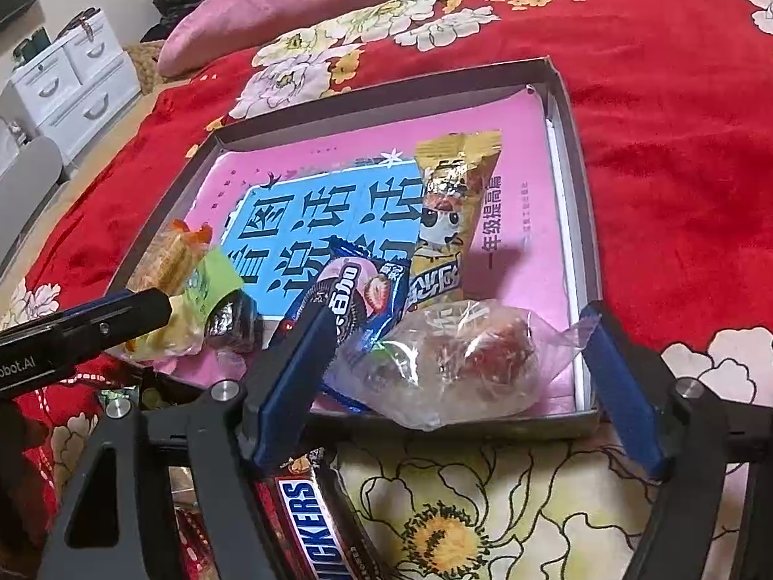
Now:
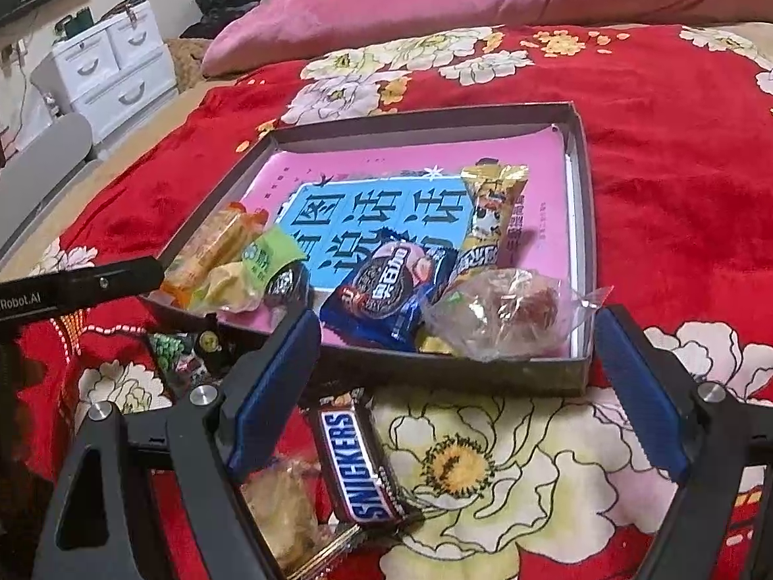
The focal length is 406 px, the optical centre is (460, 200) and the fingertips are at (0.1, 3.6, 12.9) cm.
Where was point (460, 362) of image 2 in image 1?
[404, 427]
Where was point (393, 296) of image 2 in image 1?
[343, 332]
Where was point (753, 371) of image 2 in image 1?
out of view
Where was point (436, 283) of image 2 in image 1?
[394, 311]
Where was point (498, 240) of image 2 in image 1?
[458, 252]
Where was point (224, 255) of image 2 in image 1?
[168, 286]
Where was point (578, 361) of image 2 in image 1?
[584, 415]
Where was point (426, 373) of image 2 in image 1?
[389, 428]
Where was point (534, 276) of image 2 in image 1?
[493, 309]
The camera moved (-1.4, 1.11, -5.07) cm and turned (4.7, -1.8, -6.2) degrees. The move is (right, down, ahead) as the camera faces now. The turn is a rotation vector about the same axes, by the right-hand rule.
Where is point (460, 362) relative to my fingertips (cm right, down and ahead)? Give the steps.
Match in image 1: (404, 427)
Lens distortion: too large to triangulate
Estimated depth ≈ 15.9 cm
Right of the camera ≈ 0.0 cm
Down from the camera ≈ 6.7 cm
Offset = (right, down, depth) - fingertips = (0.0, 6.7, 15.9) - (0.1, 3.6, 12.9) = (-0.1, 3.1, 3.0) cm
Between the fingers? no
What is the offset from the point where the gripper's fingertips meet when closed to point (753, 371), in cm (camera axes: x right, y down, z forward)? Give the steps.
Match in image 1: out of view, so can't triangulate
Estimated depth ≈ 13.4 cm
Right of the camera ≈ 13.1 cm
Down from the camera ≈ 7.6 cm
Offset = (right, down, depth) - fingertips = (13.1, 7.6, 13.4) - (0.1, 3.6, 12.9) = (13.0, 4.0, 0.5) cm
Between the fingers? no
